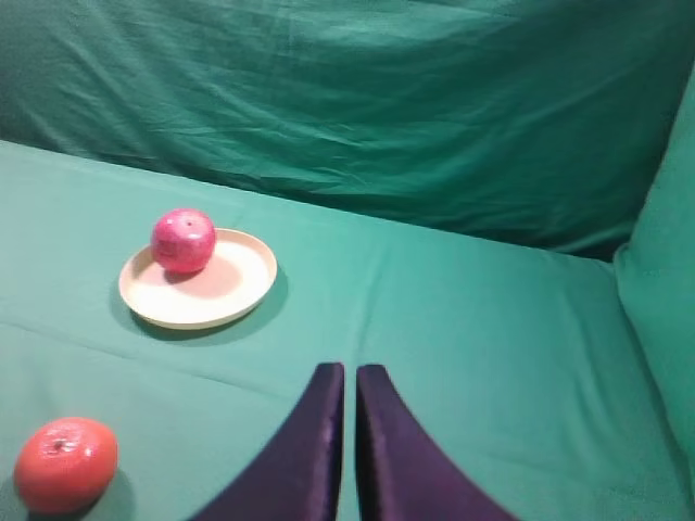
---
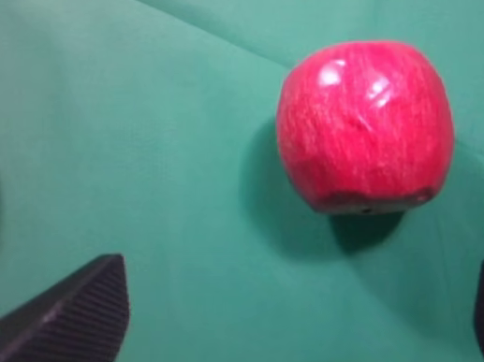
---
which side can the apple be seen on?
right
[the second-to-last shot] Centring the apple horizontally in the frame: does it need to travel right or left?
right
